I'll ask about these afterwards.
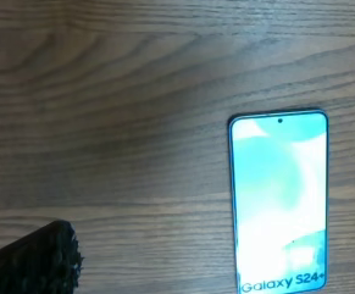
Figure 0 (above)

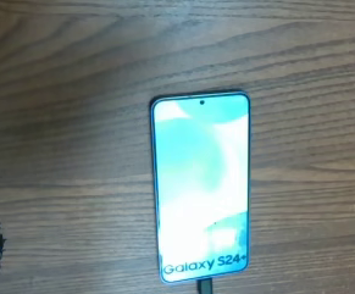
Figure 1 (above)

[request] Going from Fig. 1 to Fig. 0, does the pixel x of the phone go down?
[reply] No
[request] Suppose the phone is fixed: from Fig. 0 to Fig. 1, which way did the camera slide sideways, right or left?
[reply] Right
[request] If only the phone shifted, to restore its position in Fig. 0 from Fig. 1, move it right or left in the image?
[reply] Right
